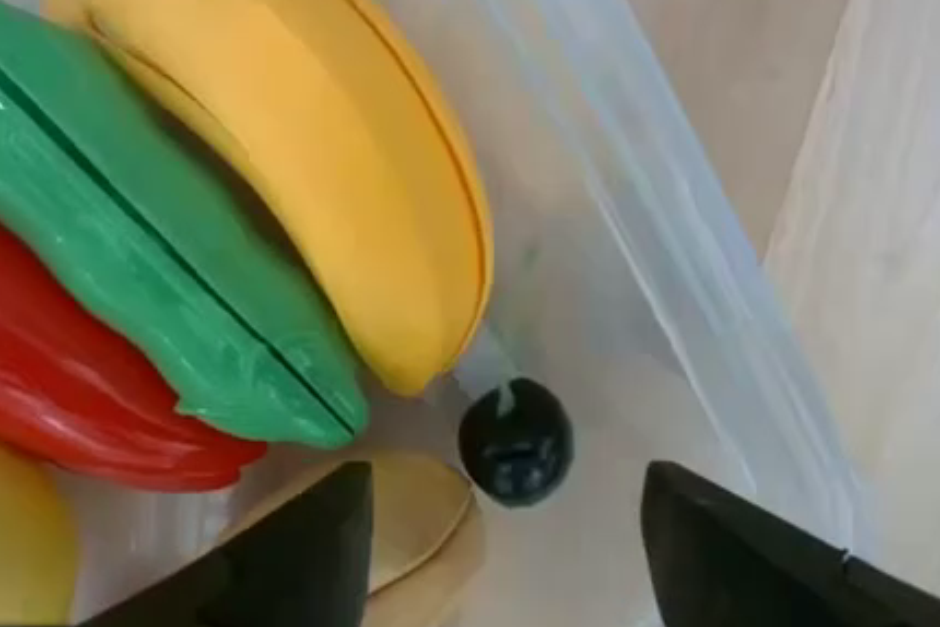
Question: Along the viewing direction, how far away is the small dark round fruit in m? Just the number.
Answer: 0.133

Question: The small dark round fruit: how wide in m? Just the number.
Answer: 0.022

